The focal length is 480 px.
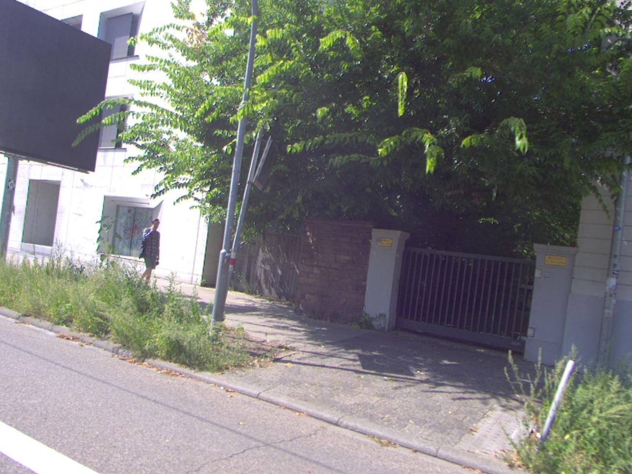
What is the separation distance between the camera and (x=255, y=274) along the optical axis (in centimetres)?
1473

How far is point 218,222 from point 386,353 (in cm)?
886

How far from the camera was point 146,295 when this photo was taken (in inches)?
358

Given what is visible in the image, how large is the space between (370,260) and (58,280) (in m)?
6.18

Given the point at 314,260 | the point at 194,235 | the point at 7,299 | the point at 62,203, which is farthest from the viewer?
the point at 62,203

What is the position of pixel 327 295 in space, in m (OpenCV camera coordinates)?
(0.27, 1.25, 10.67)

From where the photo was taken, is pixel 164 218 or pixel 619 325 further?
pixel 164 218

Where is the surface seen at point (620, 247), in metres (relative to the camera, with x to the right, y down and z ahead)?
(4.85, 0.16, 7.62)

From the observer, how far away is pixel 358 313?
33.4ft

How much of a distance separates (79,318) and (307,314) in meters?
4.83

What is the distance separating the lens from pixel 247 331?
8.40 meters

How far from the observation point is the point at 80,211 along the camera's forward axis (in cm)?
1877

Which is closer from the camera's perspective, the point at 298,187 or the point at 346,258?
the point at 298,187

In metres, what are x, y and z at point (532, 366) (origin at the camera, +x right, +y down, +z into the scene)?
(3.73, 2.15, 8.17)

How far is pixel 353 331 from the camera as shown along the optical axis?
9.66 metres

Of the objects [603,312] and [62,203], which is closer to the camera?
[603,312]

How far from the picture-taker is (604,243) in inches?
314

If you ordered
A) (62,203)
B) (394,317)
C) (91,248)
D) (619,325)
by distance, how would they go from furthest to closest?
(62,203)
(91,248)
(394,317)
(619,325)

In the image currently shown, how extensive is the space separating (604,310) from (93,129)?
11051mm

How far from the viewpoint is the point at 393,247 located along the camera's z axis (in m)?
9.91

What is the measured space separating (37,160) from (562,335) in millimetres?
11446

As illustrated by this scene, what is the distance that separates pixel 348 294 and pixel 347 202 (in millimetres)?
2209

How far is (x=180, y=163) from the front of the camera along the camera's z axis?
36.7 feet
